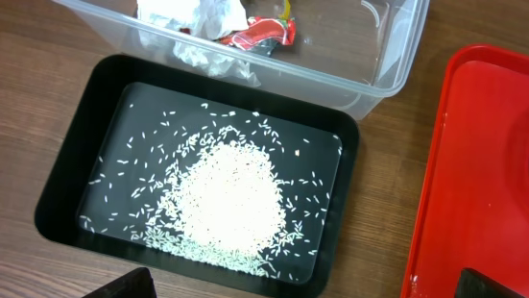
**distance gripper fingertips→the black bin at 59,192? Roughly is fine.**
32 centimetres

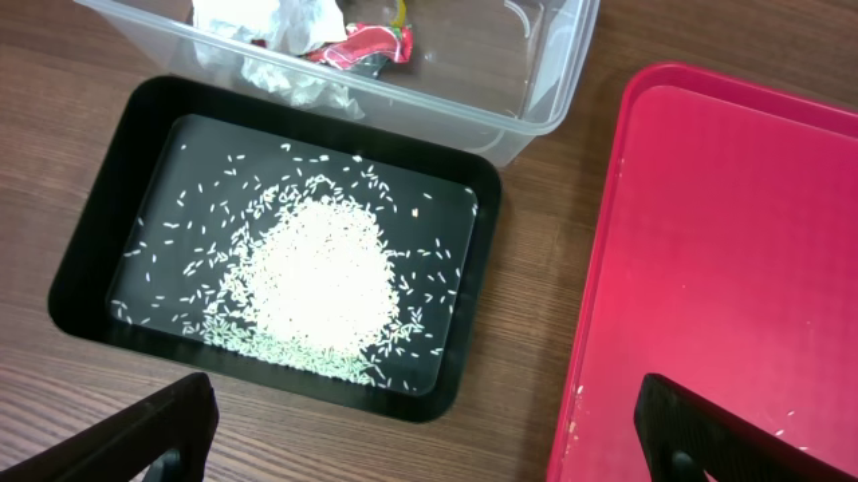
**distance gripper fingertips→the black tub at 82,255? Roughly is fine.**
32 centimetres

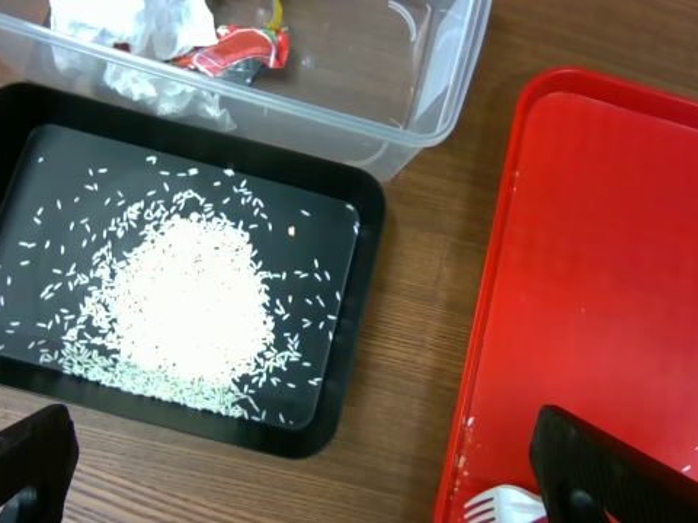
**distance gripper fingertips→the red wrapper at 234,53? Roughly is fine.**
32 centimetres

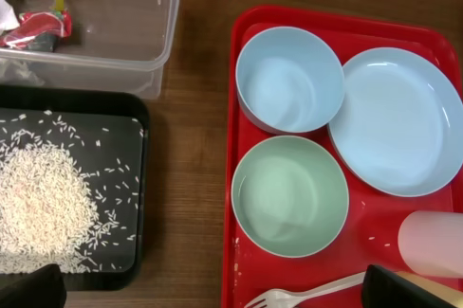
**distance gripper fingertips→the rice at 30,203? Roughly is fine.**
28 centimetres

